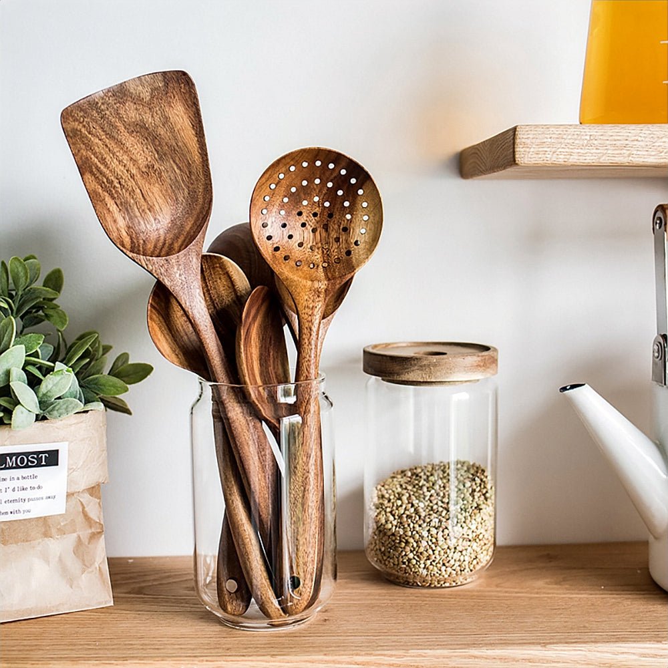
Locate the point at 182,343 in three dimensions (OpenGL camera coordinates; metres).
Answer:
(-0.13, -0.01, -0.72)

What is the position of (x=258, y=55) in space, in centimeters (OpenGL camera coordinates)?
(-8, 29, -85)

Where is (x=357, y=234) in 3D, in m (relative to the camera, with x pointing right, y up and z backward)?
(0.02, 0.09, -0.71)

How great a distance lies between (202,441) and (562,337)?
1.38ft

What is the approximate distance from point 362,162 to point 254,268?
20 cm

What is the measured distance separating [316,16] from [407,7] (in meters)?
0.10

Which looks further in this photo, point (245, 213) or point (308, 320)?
point (245, 213)

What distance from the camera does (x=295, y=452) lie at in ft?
2.30

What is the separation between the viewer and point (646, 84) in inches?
29.2

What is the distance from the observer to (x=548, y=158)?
686mm

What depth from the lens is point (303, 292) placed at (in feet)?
2.30

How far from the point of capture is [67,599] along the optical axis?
74 centimetres

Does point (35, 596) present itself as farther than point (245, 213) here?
No

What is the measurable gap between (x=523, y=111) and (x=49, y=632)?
2.27 feet

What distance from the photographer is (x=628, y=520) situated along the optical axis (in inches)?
36.4

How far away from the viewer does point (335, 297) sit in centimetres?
72

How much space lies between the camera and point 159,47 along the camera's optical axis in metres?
0.84

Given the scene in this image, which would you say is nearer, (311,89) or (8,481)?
(8,481)

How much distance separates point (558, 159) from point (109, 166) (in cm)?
38

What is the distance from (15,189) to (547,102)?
1.87 ft

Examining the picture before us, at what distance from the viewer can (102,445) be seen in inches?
29.9
